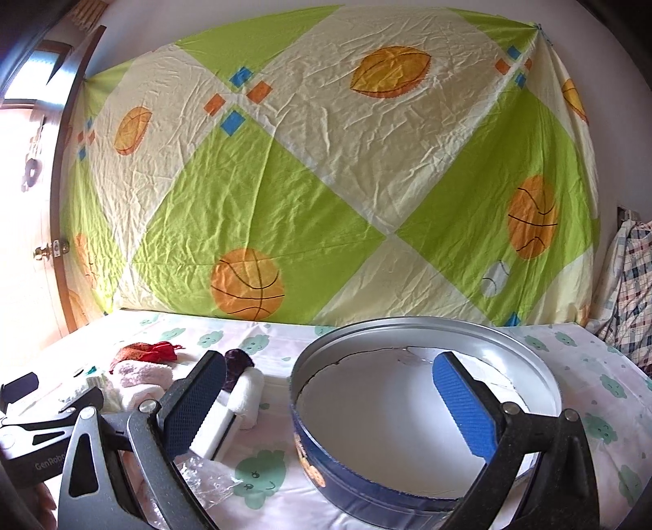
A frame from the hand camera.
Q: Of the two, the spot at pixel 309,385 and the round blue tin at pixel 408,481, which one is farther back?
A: spot at pixel 309,385
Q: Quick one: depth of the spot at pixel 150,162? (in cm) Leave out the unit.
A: 37.8
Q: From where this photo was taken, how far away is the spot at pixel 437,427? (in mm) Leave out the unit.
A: 201
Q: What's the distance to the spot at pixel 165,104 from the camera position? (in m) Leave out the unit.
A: 0.342
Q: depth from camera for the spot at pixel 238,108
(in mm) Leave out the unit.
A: 340
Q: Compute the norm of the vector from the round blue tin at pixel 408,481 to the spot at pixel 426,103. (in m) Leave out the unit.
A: 0.489
